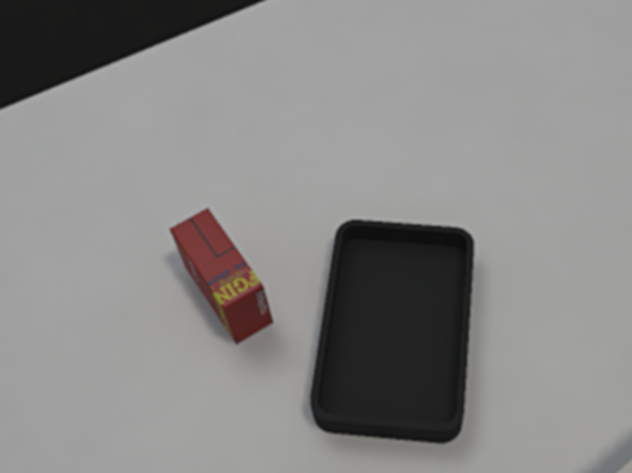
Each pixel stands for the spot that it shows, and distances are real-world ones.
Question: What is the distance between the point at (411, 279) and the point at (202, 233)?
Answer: 5.1 in

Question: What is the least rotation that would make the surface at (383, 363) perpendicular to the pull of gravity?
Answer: 0°

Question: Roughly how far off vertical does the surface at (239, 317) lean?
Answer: 0°

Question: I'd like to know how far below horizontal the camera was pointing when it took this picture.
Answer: 57°

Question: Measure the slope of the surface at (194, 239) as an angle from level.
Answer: 0°

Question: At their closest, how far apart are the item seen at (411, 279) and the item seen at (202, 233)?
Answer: 1.2 in

